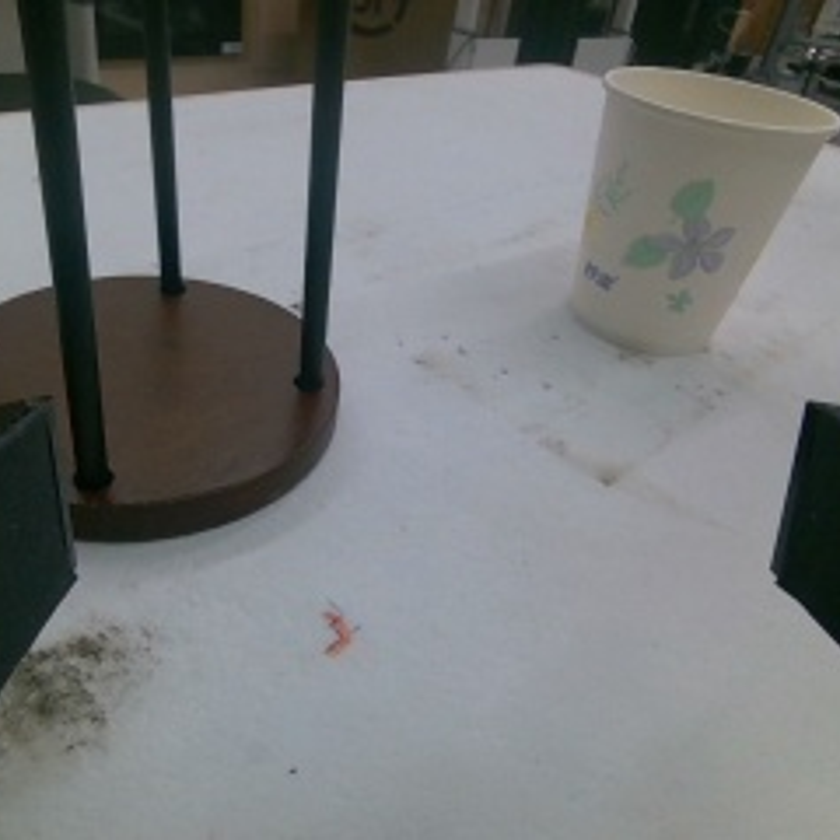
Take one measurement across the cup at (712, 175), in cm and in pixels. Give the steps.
True span ≈ 9.8 cm
Endpoints: (684, 350), (728, 77)
Span in the image = √((728 - 684)² + (350 - 77)²) = 277 px
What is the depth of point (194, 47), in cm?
256.0
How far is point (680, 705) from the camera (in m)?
0.15
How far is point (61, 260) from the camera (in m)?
0.13
